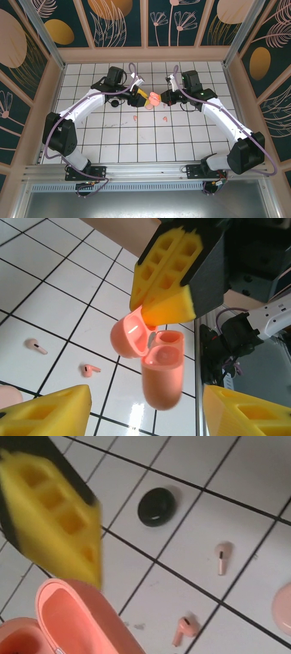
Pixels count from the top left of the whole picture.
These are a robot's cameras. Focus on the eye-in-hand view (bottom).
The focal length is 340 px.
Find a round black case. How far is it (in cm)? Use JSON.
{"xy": [156, 507], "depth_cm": 39.9}
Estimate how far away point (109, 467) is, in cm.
49.7
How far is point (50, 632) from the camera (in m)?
0.11
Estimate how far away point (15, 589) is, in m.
0.52
